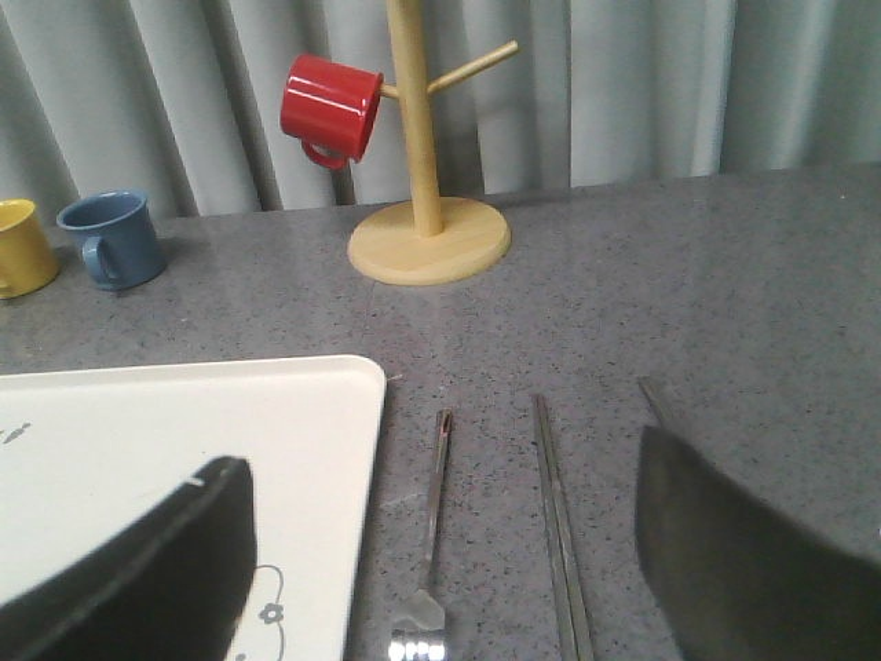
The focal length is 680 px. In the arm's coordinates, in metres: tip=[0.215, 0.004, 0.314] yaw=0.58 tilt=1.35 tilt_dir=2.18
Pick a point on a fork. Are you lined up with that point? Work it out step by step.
Fork: at (420, 618)
Spot straight below the gripper: below the image
Error right in the image ≈ -0.043 m
Error up in the image ≈ 0.112 m
Image right, in the arm's axes = (cos(yaw), sin(yaw)) = (cos(0.58), sin(0.58)) = (0.836, 0.548)
Image up, in the arm's axes = (-sin(yaw), cos(yaw)) = (-0.548, 0.836)
Move = error right · image right + error up · image up = -0.043 · (0.836, 0.548) + 0.112 · (-0.548, 0.836) = (-0.097, 0.070) m
Goal = tip + move = (0.215, 0.004) + (-0.097, 0.070) = (0.118, 0.074) m
Length of the move = √((-0.097)² + 0.070²) = 0.120 m
Lined up (within 0.02 m)? 0.120 ≥ 0.02, so no
